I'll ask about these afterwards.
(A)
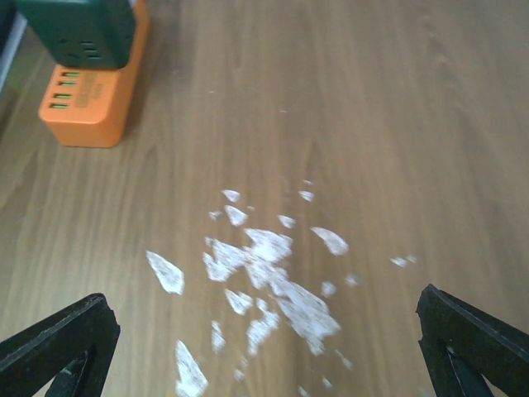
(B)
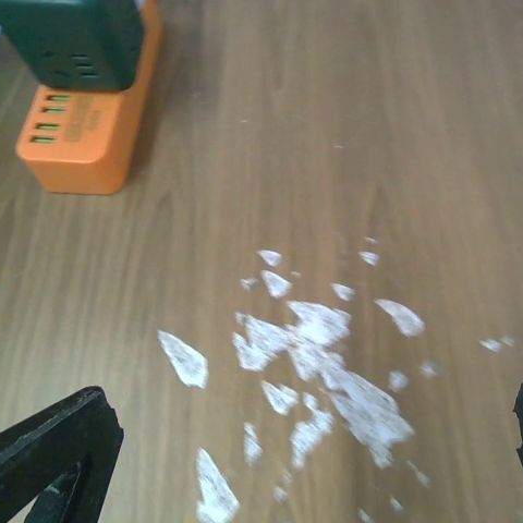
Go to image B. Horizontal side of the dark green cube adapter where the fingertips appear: right
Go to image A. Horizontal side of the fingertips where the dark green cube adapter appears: left
